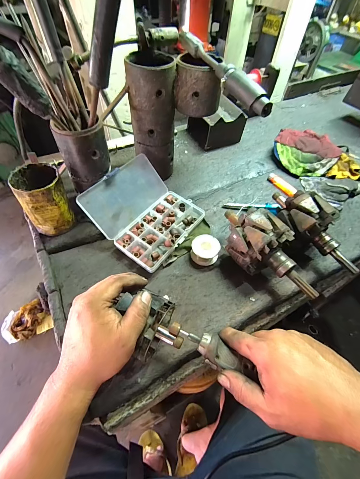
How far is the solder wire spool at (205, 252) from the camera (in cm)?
44.0
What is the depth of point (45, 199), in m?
0.382
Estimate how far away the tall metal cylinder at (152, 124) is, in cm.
48.1
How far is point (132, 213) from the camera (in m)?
0.405
